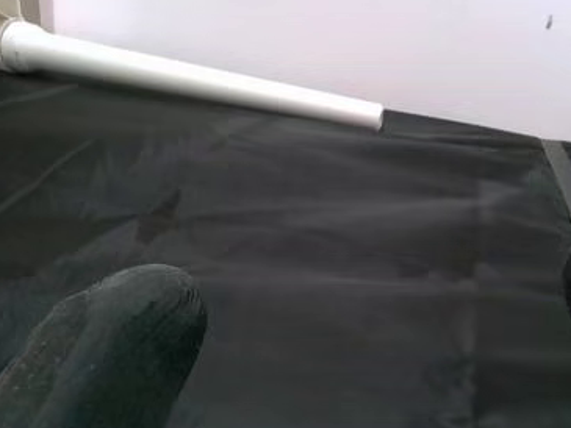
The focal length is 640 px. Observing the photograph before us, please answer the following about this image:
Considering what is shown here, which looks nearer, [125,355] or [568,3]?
[125,355]

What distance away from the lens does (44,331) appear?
0.076 metres

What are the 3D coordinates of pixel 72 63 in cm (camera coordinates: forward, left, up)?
(61.6, 20.5, 14.5)

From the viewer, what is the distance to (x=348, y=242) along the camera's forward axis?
0.358m

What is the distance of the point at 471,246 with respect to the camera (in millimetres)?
367

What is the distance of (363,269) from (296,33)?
35.4 cm

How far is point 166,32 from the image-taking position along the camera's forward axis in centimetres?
64.7

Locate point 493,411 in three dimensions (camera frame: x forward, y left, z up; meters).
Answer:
(0.241, -0.081, -0.078)

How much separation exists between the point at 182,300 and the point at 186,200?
30.5 cm

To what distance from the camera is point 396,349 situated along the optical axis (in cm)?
27.3

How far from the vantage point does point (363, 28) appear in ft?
1.961

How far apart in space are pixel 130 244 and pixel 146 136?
0.567 ft

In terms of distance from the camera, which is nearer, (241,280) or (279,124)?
(241,280)

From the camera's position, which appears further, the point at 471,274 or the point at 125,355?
the point at 471,274

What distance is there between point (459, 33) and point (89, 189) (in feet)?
1.204

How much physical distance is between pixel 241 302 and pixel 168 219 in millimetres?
92

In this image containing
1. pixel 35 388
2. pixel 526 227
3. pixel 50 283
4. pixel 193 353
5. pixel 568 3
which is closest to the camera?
pixel 35 388

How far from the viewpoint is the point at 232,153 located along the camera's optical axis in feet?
1.547

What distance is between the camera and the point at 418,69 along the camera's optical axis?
23.34 inches

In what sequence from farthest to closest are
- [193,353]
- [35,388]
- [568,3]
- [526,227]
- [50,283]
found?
[568,3], [526,227], [50,283], [193,353], [35,388]

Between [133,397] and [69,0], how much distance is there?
669 millimetres

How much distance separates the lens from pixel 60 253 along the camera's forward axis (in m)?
0.323

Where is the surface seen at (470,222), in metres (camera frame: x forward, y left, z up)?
(0.398, -0.118, -0.006)
